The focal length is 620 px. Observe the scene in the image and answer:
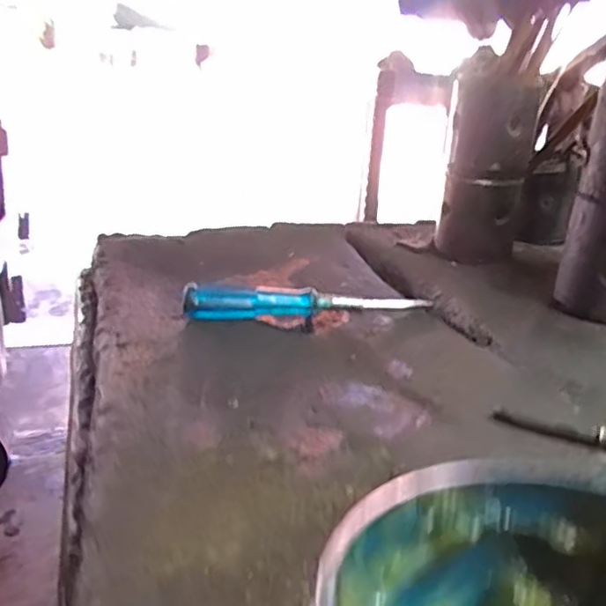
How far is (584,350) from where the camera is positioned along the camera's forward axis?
0.444 meters

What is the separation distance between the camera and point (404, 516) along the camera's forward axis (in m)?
0.136

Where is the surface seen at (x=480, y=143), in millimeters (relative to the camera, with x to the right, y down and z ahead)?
(169, -152, 590)

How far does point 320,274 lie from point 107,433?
1.075 feet

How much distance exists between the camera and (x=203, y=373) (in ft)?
1.342

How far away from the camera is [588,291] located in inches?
19.09

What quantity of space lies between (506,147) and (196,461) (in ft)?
1.431

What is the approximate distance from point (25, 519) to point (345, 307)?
4.279ft

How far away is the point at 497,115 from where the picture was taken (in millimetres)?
575

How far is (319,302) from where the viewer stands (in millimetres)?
505

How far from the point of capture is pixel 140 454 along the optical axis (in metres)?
0.310

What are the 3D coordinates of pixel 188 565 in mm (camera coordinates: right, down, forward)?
(-45, 102, 242)

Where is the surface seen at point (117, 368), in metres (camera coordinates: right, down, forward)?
(-0.119, 0.042, 0.398)

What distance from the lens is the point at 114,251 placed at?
0.637m

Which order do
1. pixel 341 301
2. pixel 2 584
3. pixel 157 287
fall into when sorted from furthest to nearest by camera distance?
pixel 2 584
pixel 157 287
pixel 341 301

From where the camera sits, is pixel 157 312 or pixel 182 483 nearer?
pixel 182 483

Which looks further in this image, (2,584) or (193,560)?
(2,584)

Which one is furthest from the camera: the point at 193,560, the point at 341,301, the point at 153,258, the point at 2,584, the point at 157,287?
the point at 2,584

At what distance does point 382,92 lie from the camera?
280.1cm

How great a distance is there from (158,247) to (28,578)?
96.1cm

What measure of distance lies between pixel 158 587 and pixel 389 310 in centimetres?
32.6

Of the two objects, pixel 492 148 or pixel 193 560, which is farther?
pixel 492 148

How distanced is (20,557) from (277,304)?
1166mm
